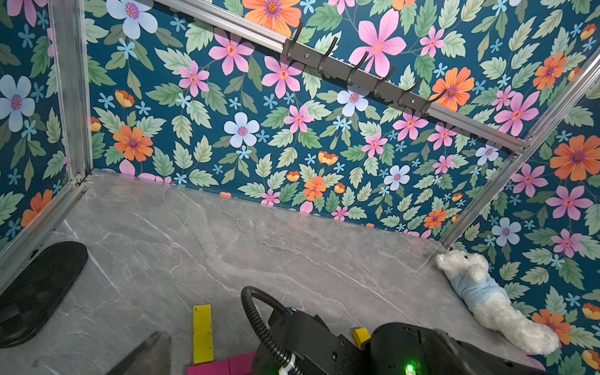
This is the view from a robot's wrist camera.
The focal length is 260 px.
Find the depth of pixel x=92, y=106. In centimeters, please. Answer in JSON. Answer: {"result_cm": 58.5}
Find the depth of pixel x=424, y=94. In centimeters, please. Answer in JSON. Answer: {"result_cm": 67.7}
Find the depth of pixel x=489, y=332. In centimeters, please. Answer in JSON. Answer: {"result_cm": 67.5}
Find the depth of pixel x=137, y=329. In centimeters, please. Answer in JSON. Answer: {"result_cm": 39.9}
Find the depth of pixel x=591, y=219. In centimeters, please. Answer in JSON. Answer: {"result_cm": 64.3}
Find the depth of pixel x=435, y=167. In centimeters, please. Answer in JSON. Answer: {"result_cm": 81.0}
